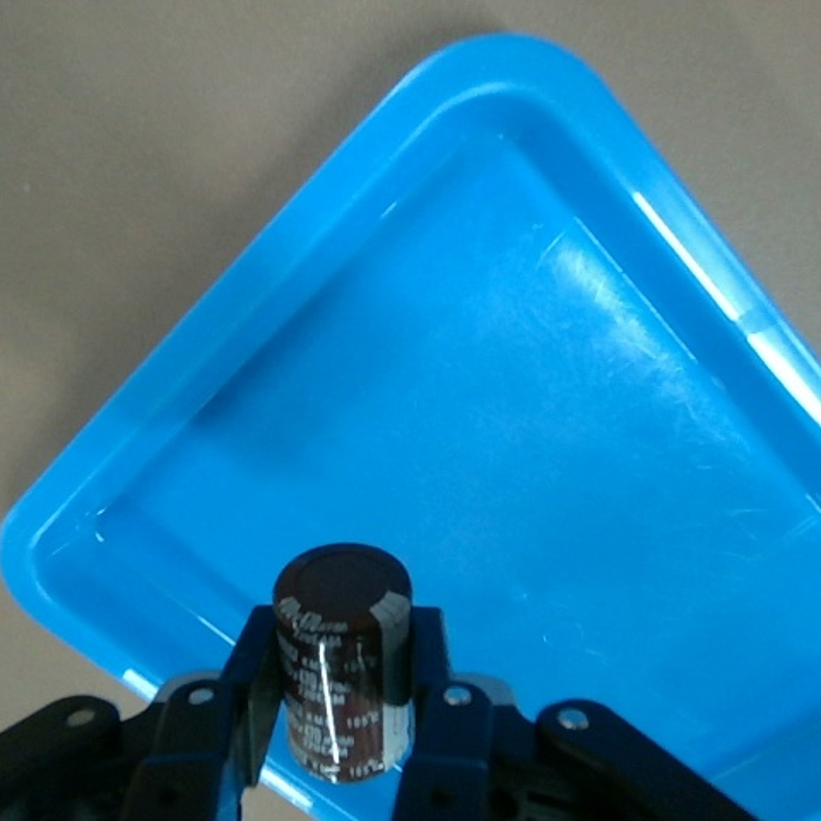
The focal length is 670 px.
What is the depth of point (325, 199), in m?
0.182
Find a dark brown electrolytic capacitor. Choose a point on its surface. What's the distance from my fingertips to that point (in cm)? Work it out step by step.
Where the fingertips would meet: pixel (345, 668), depth ≈ 16.4 cm
Dark brown electrolytic capacitor: pixel (339, 659), depth ≈ 13.2 cm
Forward = object depth - fingertip depth = 13.2 - 16.4 = -3.2 cm
Right of the fingertips ≈ 0.1 cm
Down from the fingertips ≈ -1.4 cm
Distance = sqrt(forward^2 + right^2 + down^2) = sqrt((-3.2)^2 + 0.1^2 + (-1.4)^2) = 3.5 cm
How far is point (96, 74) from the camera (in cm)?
20.2
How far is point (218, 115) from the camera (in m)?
0.205
